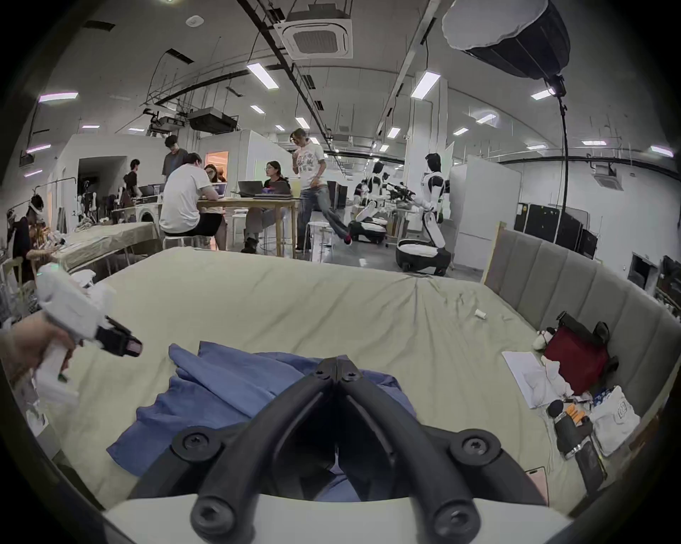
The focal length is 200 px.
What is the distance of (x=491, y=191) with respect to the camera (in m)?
2.289

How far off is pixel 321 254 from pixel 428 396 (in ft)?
8.334

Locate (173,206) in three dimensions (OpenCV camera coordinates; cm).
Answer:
(-145.8, -57.5, 129.9)

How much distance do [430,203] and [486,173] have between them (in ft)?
4.211

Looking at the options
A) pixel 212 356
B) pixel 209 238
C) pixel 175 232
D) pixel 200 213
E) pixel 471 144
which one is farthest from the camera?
pixel 471 144

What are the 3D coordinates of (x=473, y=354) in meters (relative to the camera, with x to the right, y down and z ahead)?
(0.375, 0.233, 0.461)

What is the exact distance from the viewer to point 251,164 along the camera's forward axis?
584.7 cm

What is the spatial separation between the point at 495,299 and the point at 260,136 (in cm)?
793.2

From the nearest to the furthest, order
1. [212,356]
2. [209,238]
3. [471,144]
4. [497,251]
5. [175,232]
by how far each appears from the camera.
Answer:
[212,356]
[497,251]
[175,232]
[209,238]
[471,144]

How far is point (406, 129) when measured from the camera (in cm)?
561.0

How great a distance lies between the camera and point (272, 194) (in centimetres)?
182.7

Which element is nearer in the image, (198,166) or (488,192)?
(198,166)

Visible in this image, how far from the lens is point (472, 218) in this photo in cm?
251.6

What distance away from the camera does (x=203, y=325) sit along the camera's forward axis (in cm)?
45.9

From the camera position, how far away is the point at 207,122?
417.6cm

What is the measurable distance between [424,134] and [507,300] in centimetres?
572.4

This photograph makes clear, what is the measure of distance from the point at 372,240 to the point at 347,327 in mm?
3201

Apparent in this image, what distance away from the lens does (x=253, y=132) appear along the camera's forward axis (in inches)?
212.63

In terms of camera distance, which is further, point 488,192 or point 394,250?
point 394,250

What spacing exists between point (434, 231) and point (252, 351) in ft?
8.112

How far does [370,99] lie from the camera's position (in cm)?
528.3

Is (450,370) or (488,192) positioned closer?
(450,370)

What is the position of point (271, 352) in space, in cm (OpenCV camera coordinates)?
(-15.5, 18.0, 40.9)
